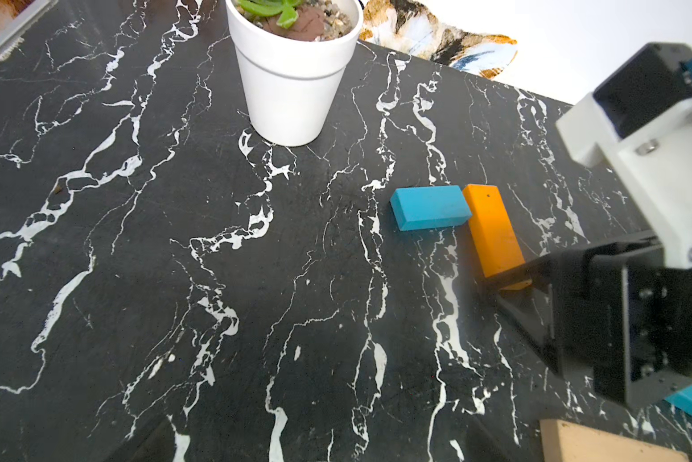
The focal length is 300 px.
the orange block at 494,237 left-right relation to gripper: right
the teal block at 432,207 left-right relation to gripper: right
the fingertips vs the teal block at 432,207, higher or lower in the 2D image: lower
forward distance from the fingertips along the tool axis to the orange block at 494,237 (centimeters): 15.9
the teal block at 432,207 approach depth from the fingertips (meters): 0.171
